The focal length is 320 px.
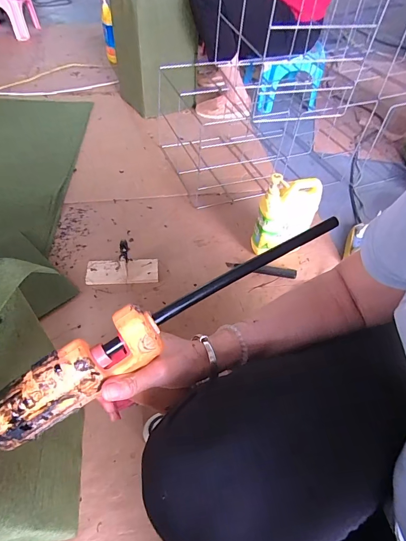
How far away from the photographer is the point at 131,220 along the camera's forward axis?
105.9 centimetres

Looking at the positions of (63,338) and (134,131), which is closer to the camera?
(63,338)

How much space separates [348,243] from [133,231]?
2.126ft

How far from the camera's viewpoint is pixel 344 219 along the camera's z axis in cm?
111.3

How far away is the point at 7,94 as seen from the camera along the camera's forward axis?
5.047ft

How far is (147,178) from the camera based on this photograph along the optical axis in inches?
47.98

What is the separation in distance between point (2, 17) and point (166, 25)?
5.144ft

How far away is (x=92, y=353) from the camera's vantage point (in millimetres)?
253

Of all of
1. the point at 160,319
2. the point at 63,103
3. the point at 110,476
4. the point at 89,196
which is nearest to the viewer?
the point at 160,319

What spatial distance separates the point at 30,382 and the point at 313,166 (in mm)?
1290

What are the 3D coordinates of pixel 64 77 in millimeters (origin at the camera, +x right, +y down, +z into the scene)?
(-700, -944, 1717)

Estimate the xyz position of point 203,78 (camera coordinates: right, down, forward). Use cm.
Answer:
(-0.8, -89.3, 168.6)

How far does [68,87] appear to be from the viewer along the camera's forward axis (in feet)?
5.385

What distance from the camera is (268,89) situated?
53.73 inches

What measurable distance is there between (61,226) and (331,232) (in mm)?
843

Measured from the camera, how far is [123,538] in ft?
1.650

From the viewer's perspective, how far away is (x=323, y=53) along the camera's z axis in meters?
1.342

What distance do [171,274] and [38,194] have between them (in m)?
0.619

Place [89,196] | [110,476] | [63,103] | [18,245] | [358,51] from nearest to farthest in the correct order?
[110,476]
[18,245]
[89,196]
[358,51]
[63,103]

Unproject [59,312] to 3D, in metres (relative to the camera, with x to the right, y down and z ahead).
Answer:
(-0.368, 0.113, 0.799)

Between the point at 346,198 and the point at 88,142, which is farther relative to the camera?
the point at 88,142

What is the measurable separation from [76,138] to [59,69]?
52.4cm

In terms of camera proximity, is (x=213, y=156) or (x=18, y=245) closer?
(x=18, y=245)
